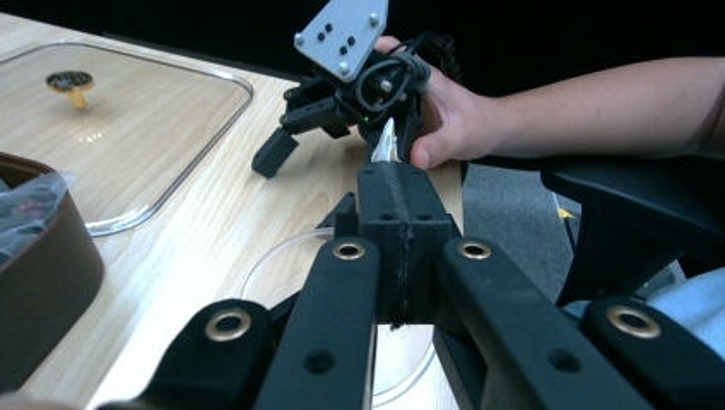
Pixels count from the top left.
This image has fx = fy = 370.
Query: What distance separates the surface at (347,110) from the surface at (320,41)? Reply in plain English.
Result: ~5.9 centimetres
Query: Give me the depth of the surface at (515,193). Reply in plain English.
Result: It's roughly 138.9 centimetres from the lens.
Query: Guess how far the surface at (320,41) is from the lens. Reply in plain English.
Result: Roughly 22.6 centimetres.
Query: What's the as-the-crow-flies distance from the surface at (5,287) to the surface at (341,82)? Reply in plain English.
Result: Close to 19.1 centimetres.
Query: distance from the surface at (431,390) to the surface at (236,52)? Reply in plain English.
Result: Close to 47.0 centimetres.
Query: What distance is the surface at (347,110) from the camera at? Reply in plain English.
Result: Maybe 27.5 centimetres.
